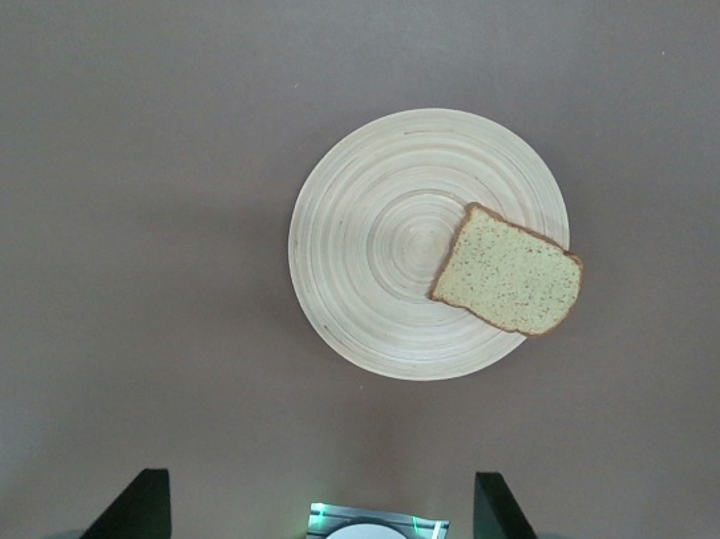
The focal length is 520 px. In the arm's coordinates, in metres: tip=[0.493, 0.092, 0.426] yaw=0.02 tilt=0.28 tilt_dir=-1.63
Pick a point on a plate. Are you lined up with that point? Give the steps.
Plate: at (381, 205)
Where the gripper would land: (355, 204)
Gap right in the picture ≈ 0.028 m
Gap up in the picture ≈ -0.002 m
Picture right, in the arm's axes = (cos(yaw), sin(yaw)) = (cos(0.02), sin(0.02)) = (1.000, 0.020)
Picture up, in the arm's axes = (-sin(yaw), cos(yaw)) = (-0.020, 1.000)
Move = gap right × picture right + gap up × picture up = 0.028 × (1.000, 0.020) + (-0.002) × (-0.020, 1.000) = (0.028, -0.001) m
Target = tip + move = (0.493, 0.092) + (0.028, -0.001) = (0.521, 0.091) m
Length of the move = √(0.028² + (-0.001)²) = 0.028 m
Lined up (within 0.02 m)? 0.028 ≥ 0.02, so no
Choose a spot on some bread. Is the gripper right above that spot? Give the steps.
Bread: at (505, 274)
Where the gripper would land: (355, 204)
Gap right in the picture ≈ 0.159 m
Gap up in the picture ≈ -0.070 m
Picture right, in the arm's axes = (cos(yaw), sin(yaw)) = (cos(0.02), sin(0.02)) = (1.000, 0.020)
Picture up, in the arm's axes = (-sin(yaw), cos(yaw)) = (-0.020, 1.000)
Move = gap right × picture right + gap up × picture up = 0.159 × (1.000, 0.020) + (-0.070) × (-0.020, 1.000) = (0.160, -0.067) m
Target = tip + move = (0.493, 0.092) + (0.160, -0.067) = (0.653, 0.025) m
Length of the move = √(0.160² + (-0.067)²) = 0.173 m
Lined up (within 0.02 m)? 0.173 ≥ 0.02, so no
